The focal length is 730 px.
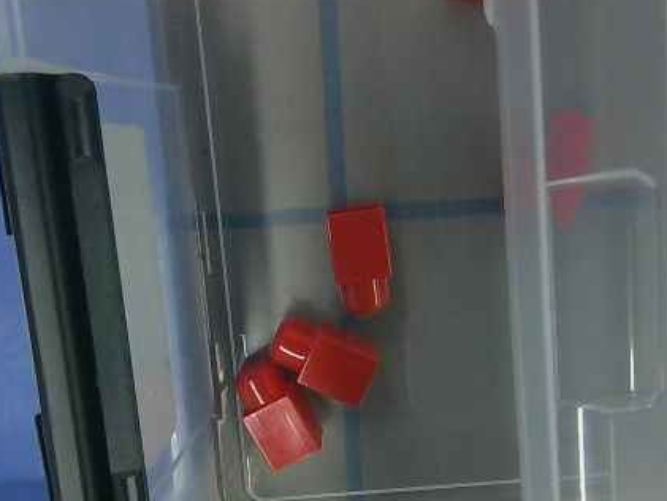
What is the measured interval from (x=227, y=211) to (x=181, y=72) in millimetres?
79

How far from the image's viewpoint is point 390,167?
0.413 m

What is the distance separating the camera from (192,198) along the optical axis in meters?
0.413

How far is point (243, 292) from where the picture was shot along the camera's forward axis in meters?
0.420

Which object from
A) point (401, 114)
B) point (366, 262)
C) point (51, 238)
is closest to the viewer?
point (51, 238)

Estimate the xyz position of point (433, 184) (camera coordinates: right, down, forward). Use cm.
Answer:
(5.6, -3.7, 41.4)

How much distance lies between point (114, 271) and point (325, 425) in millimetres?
212

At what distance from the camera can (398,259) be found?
42.0 centimetres

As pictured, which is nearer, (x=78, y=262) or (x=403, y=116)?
(x=78, y=262)

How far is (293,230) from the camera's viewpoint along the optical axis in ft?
1.367

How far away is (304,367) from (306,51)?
0.170m

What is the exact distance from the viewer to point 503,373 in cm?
42.9

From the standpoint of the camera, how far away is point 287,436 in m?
0.396

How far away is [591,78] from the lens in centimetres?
40.6

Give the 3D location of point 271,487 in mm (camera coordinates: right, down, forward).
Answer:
(-37, 143, 436)

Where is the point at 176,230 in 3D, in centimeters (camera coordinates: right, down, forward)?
(-8.6, -1.1, 40.4)

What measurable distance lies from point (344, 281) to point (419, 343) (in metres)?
0.072

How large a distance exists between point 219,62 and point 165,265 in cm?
11.4

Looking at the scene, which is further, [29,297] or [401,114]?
[401,114]

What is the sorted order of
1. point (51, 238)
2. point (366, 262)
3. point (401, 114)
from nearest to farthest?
point (51, 238), point (366, 262), point (401, 114)

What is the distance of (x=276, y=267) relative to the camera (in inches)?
16.50

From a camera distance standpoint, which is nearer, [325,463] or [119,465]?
[119,465]

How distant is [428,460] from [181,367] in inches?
6.24
